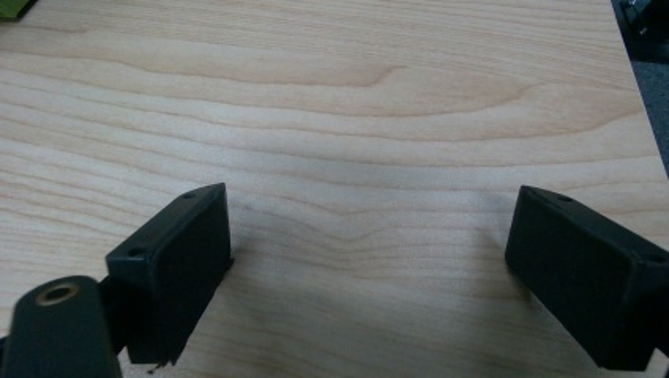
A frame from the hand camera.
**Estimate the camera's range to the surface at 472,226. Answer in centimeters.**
Roughly 11 cm

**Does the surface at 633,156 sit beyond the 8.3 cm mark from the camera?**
Yep

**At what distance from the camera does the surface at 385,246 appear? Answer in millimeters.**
Roughly 103 mm

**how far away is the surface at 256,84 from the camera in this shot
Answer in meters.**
Roughly 0.13 m

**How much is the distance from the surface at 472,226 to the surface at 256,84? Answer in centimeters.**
Roughly 9 cm

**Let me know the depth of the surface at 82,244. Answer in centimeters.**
Roughly 10 cm

